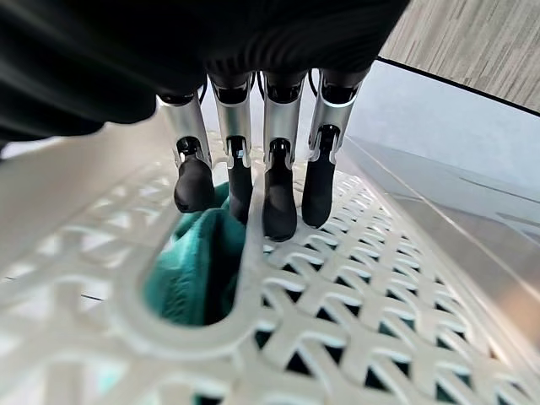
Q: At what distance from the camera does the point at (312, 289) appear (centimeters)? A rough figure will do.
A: Close to 10 cm.
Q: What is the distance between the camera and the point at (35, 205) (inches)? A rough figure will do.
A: That's 7 in.
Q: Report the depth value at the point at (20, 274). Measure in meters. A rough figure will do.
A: 0.12 m or so.
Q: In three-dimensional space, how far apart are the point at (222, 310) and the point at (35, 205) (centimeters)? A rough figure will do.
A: Around 16 cm, point to point.
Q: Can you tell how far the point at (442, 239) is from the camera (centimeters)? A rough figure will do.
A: Around 16 cm.
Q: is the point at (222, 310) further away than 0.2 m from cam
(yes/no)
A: No.
